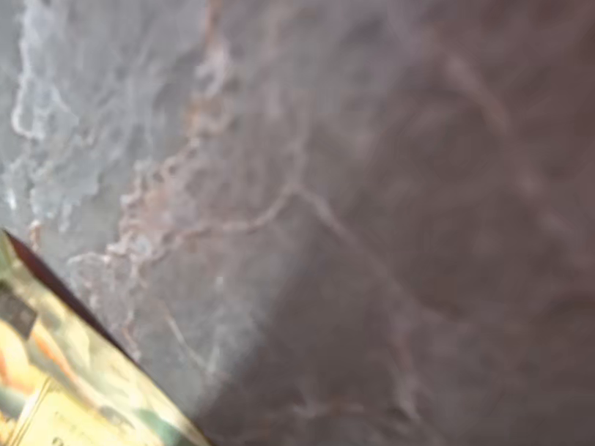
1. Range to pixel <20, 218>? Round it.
0.07 m
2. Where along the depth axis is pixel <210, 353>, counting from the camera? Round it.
0.06 m
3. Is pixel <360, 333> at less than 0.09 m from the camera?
yep
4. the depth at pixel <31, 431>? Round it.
0.09 m
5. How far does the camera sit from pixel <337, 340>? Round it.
0.05 m
